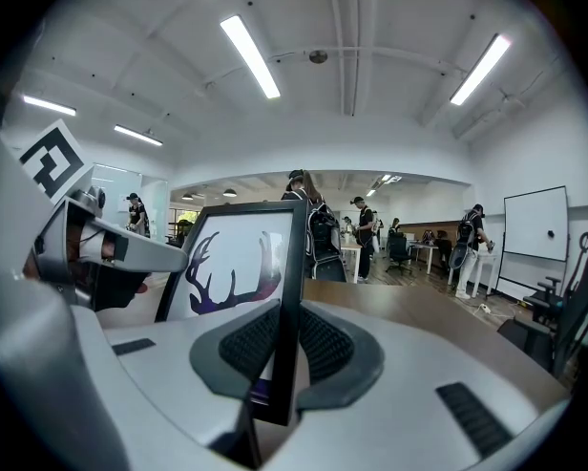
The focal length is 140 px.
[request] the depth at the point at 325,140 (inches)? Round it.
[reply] About 98 inches from the camera.
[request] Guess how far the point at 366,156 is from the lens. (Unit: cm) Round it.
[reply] Depth: 232 centimeters.
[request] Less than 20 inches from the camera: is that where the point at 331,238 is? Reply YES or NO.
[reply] NO
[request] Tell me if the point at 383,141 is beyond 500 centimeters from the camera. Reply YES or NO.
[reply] NO
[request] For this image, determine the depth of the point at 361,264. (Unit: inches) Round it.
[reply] Somewhere near 103 inches.
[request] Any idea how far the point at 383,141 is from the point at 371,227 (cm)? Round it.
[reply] It's about 170 centimeters.
